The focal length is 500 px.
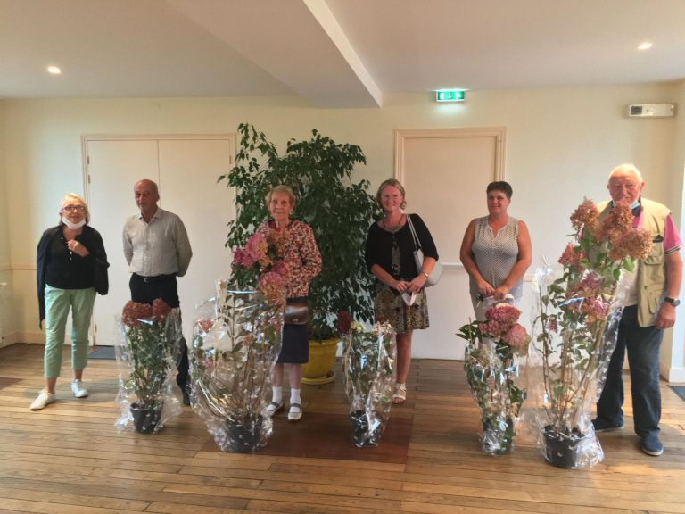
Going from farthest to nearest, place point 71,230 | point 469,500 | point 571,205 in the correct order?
point 571,205, point 71,230, point 469,500

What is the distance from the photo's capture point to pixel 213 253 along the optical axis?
14.6 ft

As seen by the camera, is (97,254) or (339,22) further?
(97,254)

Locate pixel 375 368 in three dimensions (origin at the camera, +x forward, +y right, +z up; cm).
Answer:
(257, 17, -58)

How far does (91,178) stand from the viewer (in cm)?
451

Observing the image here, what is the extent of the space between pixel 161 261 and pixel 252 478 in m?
1.49

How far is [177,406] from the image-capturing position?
115 inches

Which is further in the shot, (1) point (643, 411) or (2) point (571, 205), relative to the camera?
(2) point (571, 205)

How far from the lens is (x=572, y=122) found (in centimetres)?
393

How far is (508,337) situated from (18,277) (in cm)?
451

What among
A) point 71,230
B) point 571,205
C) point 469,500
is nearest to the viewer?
point 469,500

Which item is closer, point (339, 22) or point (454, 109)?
point (339, 22)

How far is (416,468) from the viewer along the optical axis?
251 centimetres

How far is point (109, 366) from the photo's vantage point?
13.6ft

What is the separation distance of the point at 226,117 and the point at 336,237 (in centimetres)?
163

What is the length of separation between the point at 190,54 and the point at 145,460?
7.92 ft

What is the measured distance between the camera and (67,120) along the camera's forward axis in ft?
14.7

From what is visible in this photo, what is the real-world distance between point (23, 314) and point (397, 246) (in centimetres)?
381

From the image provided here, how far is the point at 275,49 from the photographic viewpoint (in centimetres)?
258

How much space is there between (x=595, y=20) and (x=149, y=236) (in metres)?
2.81

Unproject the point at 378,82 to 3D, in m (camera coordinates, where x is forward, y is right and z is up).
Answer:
(3.80, 0.28, 1.33)

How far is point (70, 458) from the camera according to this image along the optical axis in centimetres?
262

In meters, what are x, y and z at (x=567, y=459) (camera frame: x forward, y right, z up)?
(2.47, 1.12, -1.00)
